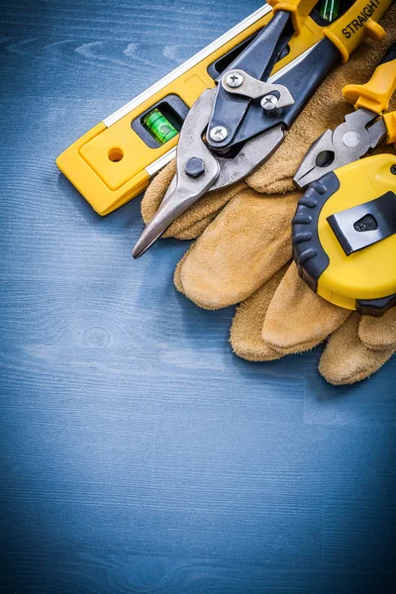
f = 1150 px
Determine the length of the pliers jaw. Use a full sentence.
In real life, the pliers jaw is about 5.3 cm long.
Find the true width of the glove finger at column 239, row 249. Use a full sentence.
The glove finger at column 239, row 249 is approximately 3.9 cm in width.
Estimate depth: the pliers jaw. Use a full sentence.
From the lens, the pliers jaw is about 56.7 cm away.
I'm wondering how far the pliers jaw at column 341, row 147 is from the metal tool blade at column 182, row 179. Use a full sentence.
Measured in 3D, the distance from the metal tool blade at column 182, row 179 to the pliers jaw at column 341, row 147 is 8.0 cm.
